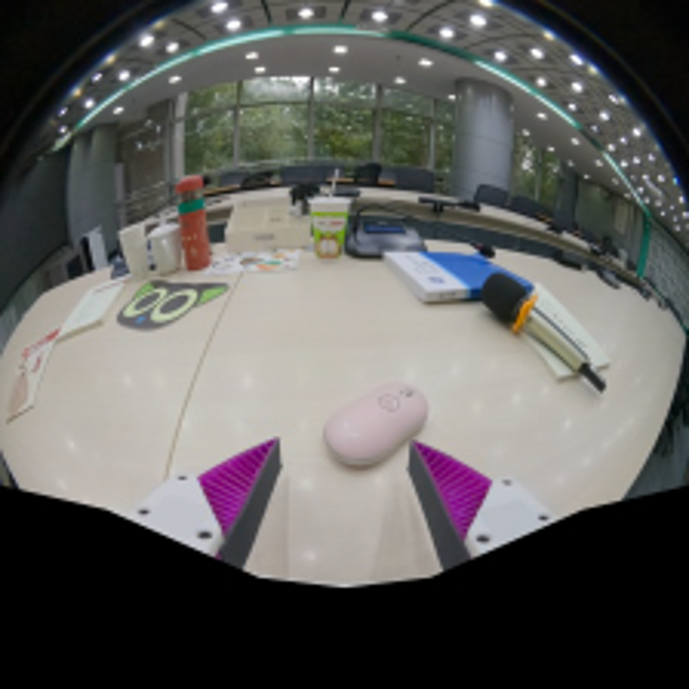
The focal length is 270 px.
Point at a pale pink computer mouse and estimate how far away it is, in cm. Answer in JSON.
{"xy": [370, 429], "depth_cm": 20.5}
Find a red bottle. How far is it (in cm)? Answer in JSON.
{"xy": [192, 210], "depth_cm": 45.4}
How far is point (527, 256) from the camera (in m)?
0.813
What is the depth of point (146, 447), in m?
0.194
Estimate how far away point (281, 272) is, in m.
0.518
